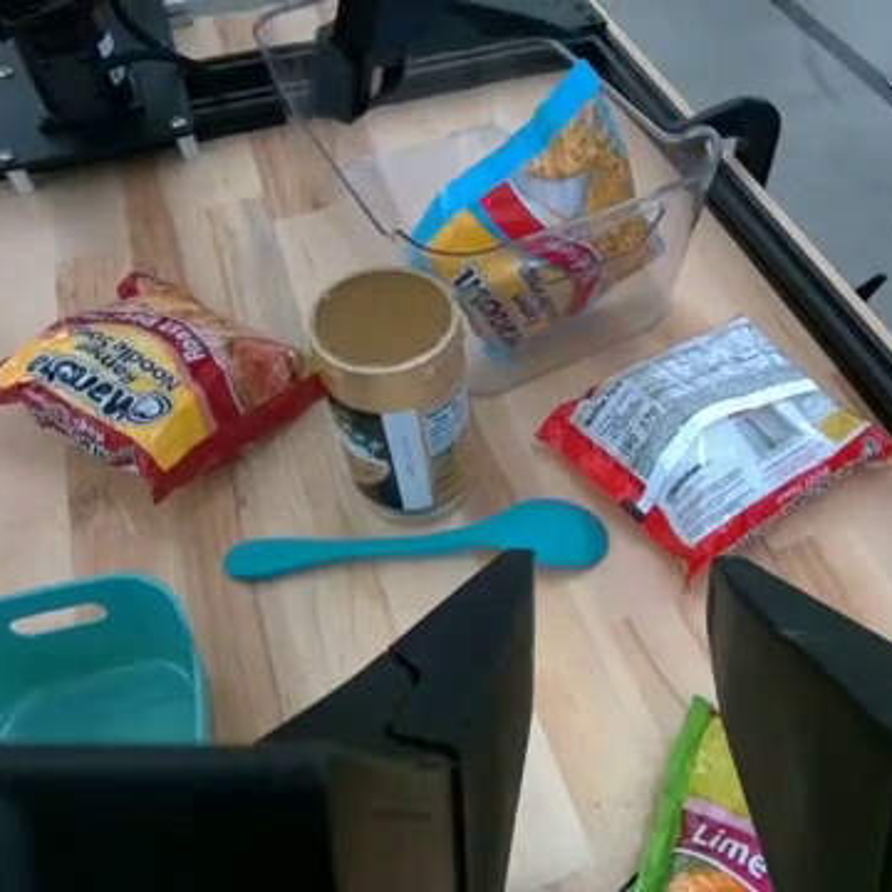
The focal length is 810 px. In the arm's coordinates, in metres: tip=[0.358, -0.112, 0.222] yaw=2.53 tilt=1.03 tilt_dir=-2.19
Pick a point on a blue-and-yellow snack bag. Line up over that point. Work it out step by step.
Blue-and-yellow snack bag: pixel (529, 211)
Spot straight below the gripper: below the picture
Offset right in the picture ≈ -0.019 m
Offset up in the picture ≈ 0.252 m
Picture right, in the arm's axes = (cos(yaw), sin(yaw)) = (cos(2.53), sin(2.53)) = (-0.819, 0.574)
Picture up, in the arm's axes = (-sin(yaw), cos(yaw)) = (-0.574, -0.819)
Move = offset right * picture right + offset up * picture up = -0.019 * (-0.819, 0.574) + 0.252 * (-0.574, -0.819) = (-0.129, -0.217) m
New position = tip + move = (0.358, -0.112) + (-0.129, -0.217) = (0.229, -0.329) m
Length of the move = sqrt((-0.129)^2 + (-0.217)^2) = 0.252 m
Lined up before moving (within 0.02 m)? 0.252 >= 0.02, so no
